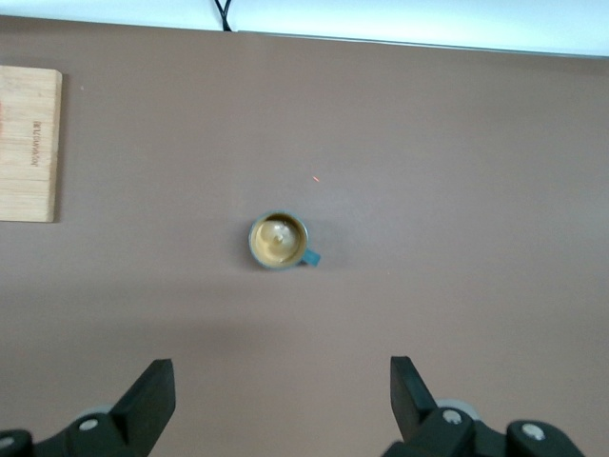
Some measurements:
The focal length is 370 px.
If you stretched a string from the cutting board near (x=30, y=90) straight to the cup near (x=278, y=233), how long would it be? 44.2 cm
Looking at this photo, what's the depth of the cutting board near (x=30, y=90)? 56.5 cm
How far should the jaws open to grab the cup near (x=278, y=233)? 9.4 cm
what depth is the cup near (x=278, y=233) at 60.0 cm
